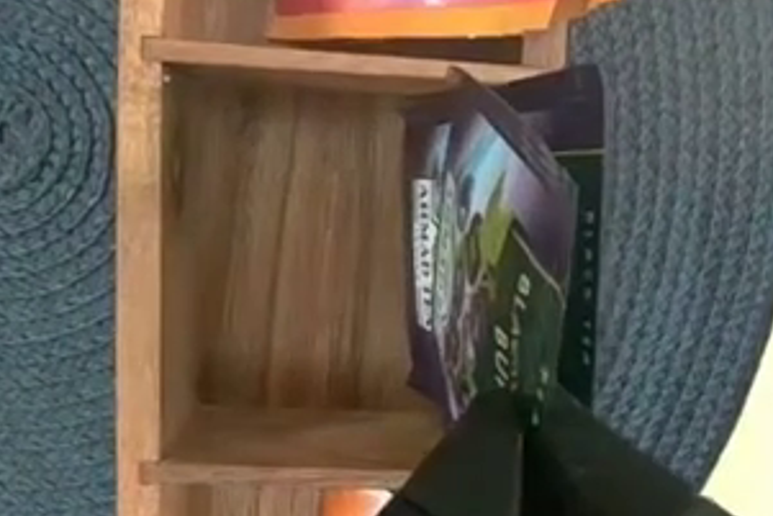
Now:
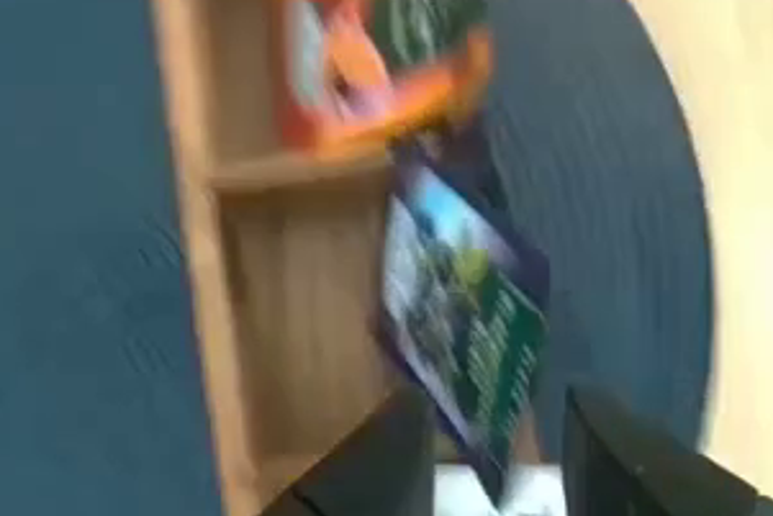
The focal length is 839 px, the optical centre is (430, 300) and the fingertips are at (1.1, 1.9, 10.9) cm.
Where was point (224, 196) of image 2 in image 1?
[182, 70]
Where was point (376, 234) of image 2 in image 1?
[386, 152]
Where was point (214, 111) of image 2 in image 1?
out of view
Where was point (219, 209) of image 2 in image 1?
[170, 86]
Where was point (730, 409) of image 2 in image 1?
[744, 446]
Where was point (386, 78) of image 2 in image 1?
out of view
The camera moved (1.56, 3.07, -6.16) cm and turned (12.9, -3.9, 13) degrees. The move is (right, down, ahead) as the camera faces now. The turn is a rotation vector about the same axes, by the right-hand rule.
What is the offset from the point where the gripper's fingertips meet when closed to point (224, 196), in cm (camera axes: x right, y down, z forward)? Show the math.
Same point in image 1: (182, 70)
Lens distortion: small
With the camera's turn undone = (182, 70) rotated by (-12.9, 3.9, -13) degrees = (226, 317)
Disparity in y = 317 - 196 = 121 px
Pixels from centre = 317 - 300 = 17 px
Depth = (focal length · move down - pixels from centre · move ahead) / disparity = (839 · 3.07 - 17 · (-6.16)) / 121 = (2575.73 - (-104.72)) / 121 = 2680.45 / 121 = 22.2 cm
Right of the camera = (x - centre x) · depth / focal length = (224 - 430) · 22.2 / 839 = -5.5 cm
Down from the camera = (y - centre y) · depth / focal length = (196 - 300) · 22.2 / 839 = -2.8 cm
Offset = (right, down, depth) - fingertips = (-5.5, -2.8, 22.2) - (1.1, 1.9, 10.9) = (-6.6, -4.7, 11.3) cm
Between the fingers? no
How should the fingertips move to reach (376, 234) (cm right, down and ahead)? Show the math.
Same point in image 1: (386, 152)
Lens distortion: small
With the camera's turn undone = (386, 152) rotated by (-12.9, 3.9, -13) degrees = (433, 348)
Disparity in y = 348 - 234 = 114 px
Pixels from centre = 348 - 300 = 48 px
Depth = (focal length · move down - pixels from centre · move ahead) / disparity = (839 · 3.07 - 48 · (-6.16)) / 114 = (2575.73 - (-295.68)) / 114 = 2871.41 / 114 = 25.2 cm
Right of the camera = (x - centre x) · depth / focal length = (376 - 430) · 25.2 / 839 = -1.6 cm
Down from the camera = (y - centre y) · depth / focal length = (234 - 300) · 25.2 / 839 = -2.0 cm
Offset = (right, down, depth) - fingertips = (-1.6, -2.0, 25.2) - (1.1, 1.9, 10.9) = (-2.7, -3.9, 14.3) cm
Between the fingers? no
